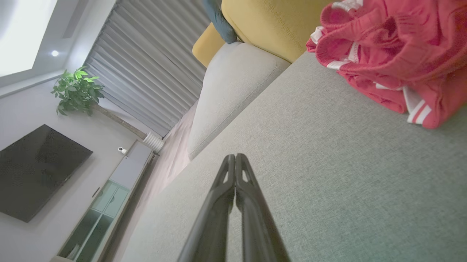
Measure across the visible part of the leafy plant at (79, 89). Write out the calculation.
Physical span ≈ 79.9 cm
Opposite edges: (60, 114), (91, 76)
Span in pixels = √((91 − 60)² + (114 − 76)²) = 49 px
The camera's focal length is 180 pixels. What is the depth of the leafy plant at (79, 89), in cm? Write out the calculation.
Distance from the camera = focal length × physical span ÷ span in pixels = 180 × 79.9 ÷ 49 = 293.5 cm
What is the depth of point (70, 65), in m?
3.352
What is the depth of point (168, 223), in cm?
39.6
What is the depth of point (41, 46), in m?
2.542
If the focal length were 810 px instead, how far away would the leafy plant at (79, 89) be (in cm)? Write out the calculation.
Distance from the camera = focal length × physical span ÷ span in pixels = 810 × 79.9 ÷ 49 = 1320.8 cm
